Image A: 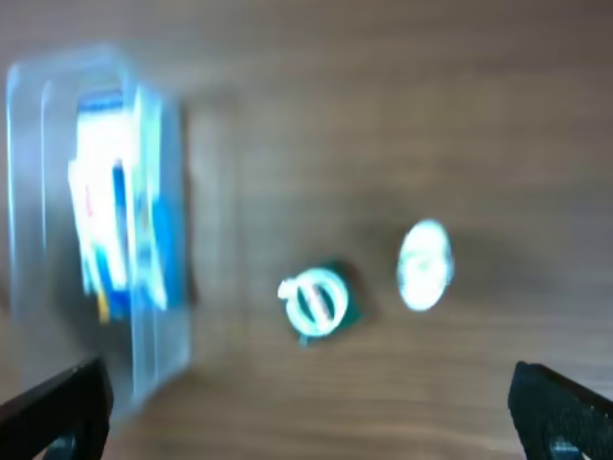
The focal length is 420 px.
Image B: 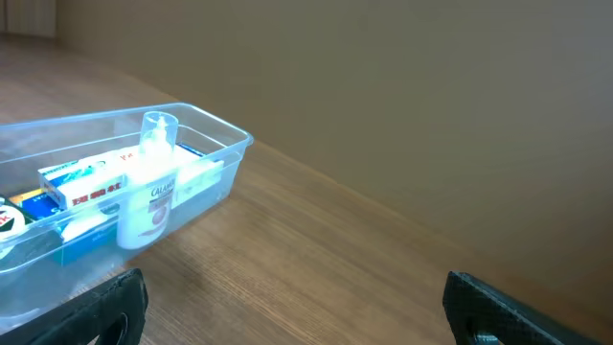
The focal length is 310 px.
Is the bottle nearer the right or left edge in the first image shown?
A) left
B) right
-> B
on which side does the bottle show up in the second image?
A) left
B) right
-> A
